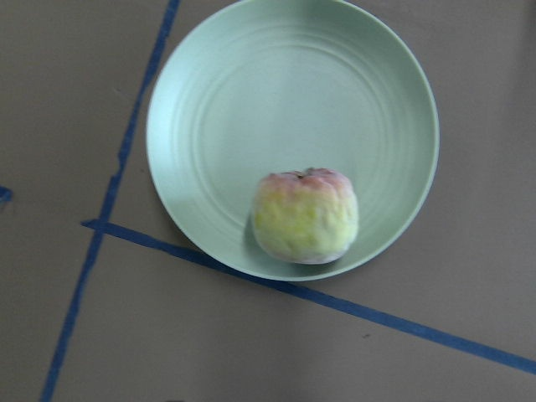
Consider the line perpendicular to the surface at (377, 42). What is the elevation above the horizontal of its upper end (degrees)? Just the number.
49

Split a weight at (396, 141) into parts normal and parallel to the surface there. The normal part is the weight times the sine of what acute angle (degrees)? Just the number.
69

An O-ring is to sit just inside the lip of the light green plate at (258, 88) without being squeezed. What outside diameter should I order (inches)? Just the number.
8.5

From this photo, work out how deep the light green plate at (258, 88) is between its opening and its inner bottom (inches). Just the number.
1.0

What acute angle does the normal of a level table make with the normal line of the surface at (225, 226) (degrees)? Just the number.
28

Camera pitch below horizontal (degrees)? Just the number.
84

